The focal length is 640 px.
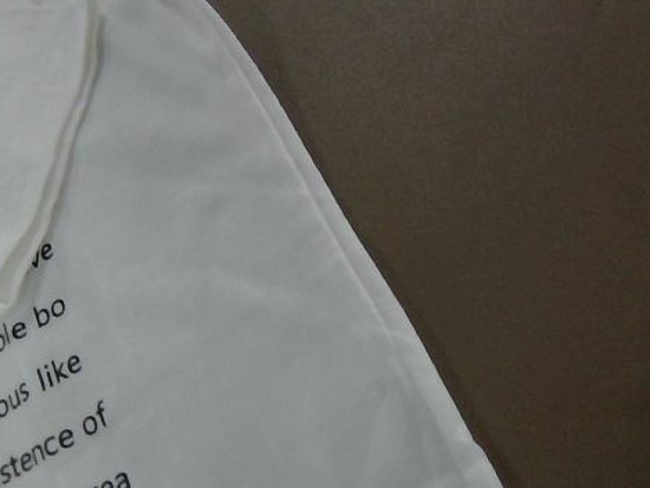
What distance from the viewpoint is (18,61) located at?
25.9 cm

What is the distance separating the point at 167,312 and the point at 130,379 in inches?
1.01

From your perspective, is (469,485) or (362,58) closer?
(469,485)

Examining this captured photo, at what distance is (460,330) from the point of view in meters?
0.184

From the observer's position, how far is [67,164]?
24.0 cm

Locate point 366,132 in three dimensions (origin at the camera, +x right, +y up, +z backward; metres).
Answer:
(0.013, 0.036, -0.207)

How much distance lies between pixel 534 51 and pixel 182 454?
0.164 metres

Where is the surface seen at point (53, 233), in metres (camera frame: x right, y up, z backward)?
(-0.103, 0.004, -0.238)

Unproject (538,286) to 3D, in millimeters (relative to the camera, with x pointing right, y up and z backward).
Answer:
(59, -12, -180)

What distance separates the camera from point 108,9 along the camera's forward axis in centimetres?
25.0

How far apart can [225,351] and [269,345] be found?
1.6cm

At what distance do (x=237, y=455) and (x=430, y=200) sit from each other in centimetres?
9.8

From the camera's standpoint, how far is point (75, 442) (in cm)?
21.5

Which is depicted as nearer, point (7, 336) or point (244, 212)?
point (244, 212)

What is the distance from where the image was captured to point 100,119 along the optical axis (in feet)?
0.789

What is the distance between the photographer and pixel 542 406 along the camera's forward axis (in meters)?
0.173

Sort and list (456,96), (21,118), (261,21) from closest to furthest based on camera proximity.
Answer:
(456,96)
(261,21)
(21,118)

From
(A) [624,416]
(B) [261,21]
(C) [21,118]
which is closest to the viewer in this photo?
(A) [624,416]

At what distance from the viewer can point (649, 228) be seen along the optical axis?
174 mm

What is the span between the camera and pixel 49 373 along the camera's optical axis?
0.225 metres

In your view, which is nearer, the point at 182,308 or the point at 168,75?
the point at 182,308

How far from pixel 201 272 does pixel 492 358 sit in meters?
0.097

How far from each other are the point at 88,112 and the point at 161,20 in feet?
0.148
